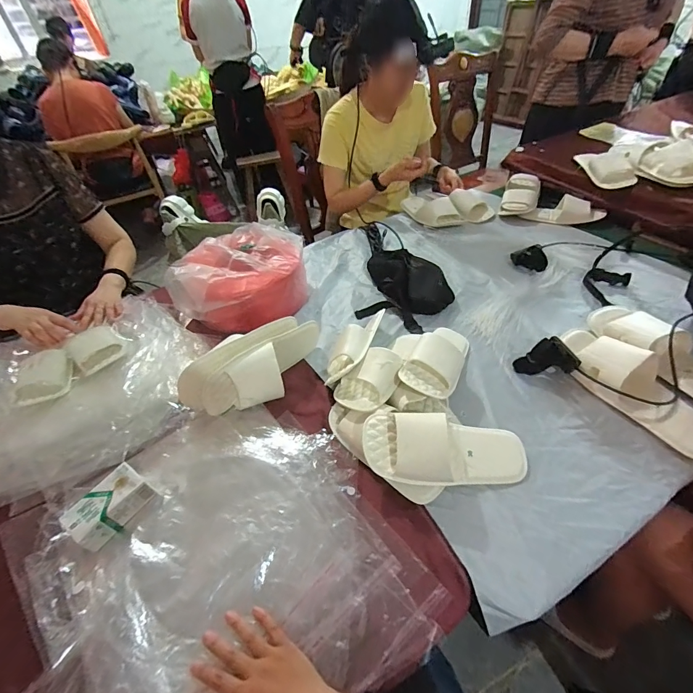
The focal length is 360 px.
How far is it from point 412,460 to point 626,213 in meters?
0.917

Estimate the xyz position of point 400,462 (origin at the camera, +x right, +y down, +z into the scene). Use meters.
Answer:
(0.079, 0.171, 0.529)

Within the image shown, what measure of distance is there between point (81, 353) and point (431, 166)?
1.186m

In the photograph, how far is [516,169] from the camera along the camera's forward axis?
1161 mm

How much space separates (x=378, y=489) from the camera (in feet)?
1.849

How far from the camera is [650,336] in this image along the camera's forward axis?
64.4 cm

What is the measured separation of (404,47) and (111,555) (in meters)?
1.196

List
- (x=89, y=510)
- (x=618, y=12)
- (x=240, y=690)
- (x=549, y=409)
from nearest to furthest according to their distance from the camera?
(x=240, y=690), (x=89, y=510), (x=549, y=409), (x=618, y=12)

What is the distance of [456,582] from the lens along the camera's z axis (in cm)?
47.6

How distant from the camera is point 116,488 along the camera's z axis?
538 millimetres

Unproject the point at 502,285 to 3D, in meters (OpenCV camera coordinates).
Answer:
(0.368, -0.145, 0.850)

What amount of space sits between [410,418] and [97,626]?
18.66 inches

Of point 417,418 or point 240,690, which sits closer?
point 240,690

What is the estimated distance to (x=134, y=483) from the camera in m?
0.543

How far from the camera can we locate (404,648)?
16.75 inches

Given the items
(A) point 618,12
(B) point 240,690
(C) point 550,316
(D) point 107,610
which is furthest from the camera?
(A) point 618,12

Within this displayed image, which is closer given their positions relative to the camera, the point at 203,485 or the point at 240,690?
the point at 240,690

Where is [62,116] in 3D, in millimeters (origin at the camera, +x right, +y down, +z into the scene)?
(-1420, -1152, 1797)

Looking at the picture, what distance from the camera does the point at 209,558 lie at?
19.59 inches

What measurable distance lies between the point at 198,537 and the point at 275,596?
0.460 feet

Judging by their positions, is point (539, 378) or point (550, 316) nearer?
point (539, 378)

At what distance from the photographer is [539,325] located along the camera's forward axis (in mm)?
753

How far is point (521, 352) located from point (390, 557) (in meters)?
0.462
